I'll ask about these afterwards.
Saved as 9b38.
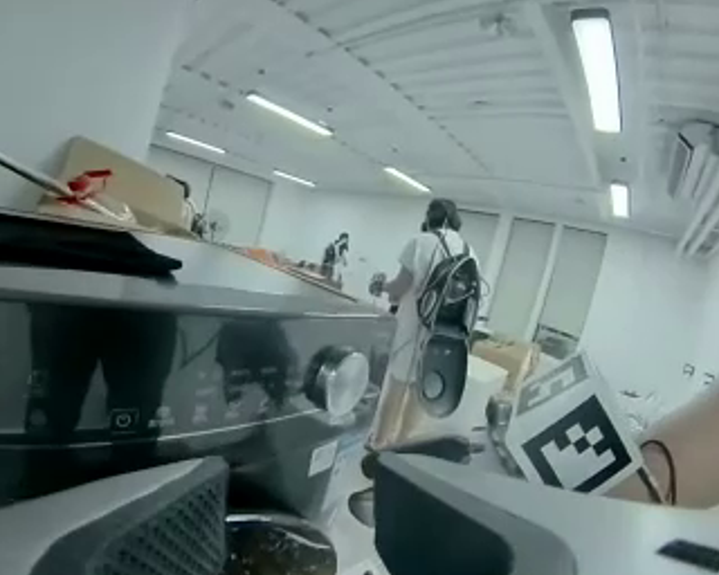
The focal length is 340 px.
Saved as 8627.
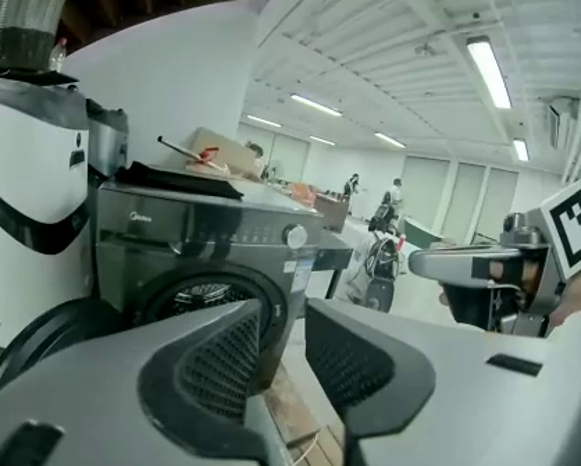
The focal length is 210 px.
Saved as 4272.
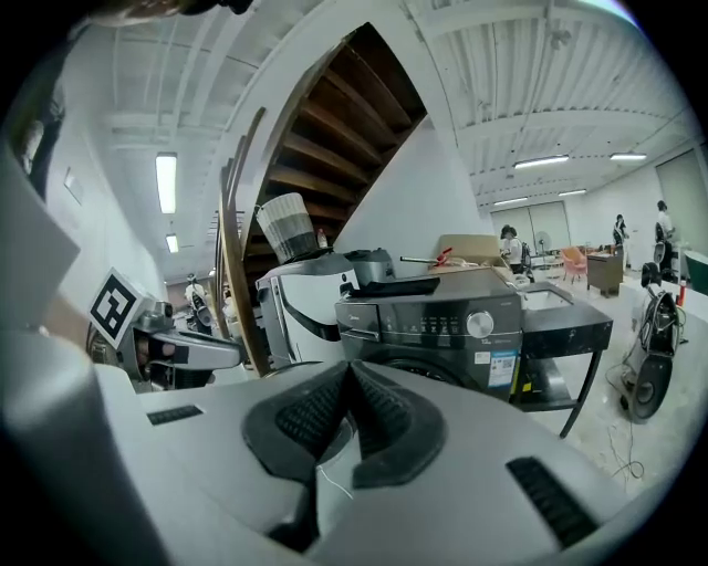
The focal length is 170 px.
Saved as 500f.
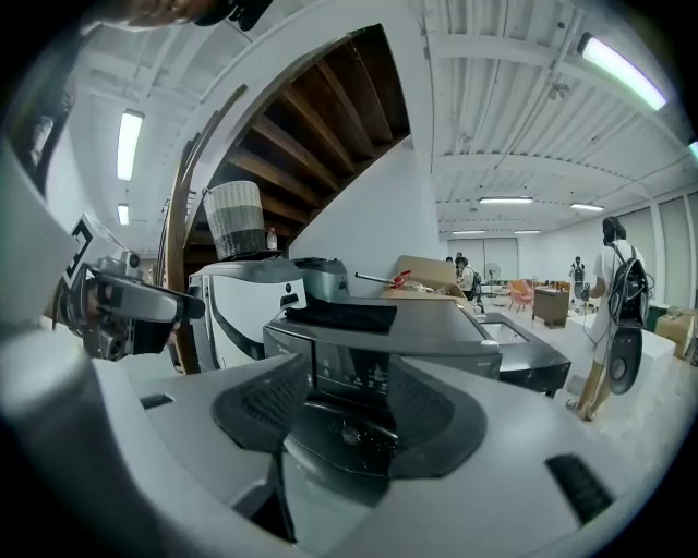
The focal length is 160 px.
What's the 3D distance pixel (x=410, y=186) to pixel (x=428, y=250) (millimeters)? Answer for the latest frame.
Just about 735mm.
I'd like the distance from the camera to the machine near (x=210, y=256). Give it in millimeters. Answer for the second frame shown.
The machine near (x=210, y=256) sits about 497mm away.
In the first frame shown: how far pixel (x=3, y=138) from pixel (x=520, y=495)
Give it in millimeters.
Roughly 1698mm.
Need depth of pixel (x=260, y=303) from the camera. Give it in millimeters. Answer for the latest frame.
It's 713mm away.
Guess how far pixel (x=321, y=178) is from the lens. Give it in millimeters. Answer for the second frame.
Close to 6378mm.
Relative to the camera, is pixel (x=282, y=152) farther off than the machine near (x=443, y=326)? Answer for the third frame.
Yes.
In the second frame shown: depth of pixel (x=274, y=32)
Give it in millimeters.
That's 1653mm.
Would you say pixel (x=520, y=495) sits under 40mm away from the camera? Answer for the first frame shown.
No.
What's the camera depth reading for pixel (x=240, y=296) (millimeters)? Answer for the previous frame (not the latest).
The depth is 1498mm.
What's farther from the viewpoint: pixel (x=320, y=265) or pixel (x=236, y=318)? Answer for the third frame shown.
Pixel (x=236, y=318), by depth.
